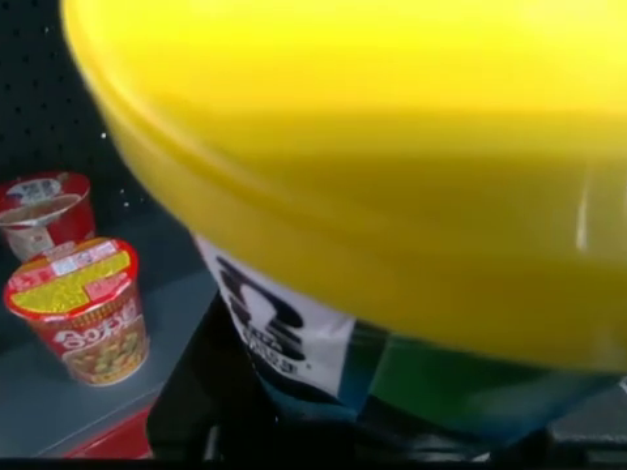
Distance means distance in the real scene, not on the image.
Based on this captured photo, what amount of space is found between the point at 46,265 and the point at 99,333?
0.270 feet

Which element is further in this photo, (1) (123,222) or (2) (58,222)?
(1) (123,222)

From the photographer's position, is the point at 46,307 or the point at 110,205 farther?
the point at 110,205

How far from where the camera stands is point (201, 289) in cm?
49.1

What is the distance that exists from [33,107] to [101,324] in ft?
0.97

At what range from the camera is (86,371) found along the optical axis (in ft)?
1.29

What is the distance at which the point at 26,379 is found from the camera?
40.8 cm

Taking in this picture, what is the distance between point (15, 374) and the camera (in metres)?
0.41

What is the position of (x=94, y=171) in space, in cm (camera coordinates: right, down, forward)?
(-28.4, -8.2, 56.8)

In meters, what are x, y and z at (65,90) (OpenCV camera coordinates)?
(-0.289, -0.169, 0.512)

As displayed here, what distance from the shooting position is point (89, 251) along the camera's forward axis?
40.4 cm

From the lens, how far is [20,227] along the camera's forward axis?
45.4 cm

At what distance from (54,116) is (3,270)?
7.53 inches

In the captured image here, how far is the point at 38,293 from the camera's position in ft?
1.22

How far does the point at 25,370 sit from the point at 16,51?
0.34m

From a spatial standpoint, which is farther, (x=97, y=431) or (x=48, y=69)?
(x=48, y=69)

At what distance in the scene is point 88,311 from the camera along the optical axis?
36.0 cm

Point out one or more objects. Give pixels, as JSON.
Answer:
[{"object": "chips can", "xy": [414, 157]}]
